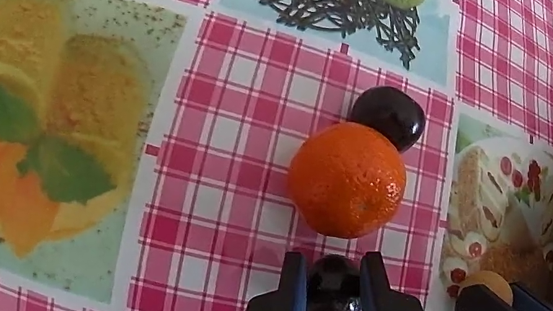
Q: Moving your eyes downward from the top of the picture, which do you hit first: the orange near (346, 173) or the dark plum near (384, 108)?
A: the dark plum
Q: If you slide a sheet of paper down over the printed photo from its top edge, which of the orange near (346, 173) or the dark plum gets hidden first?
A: the dark plum
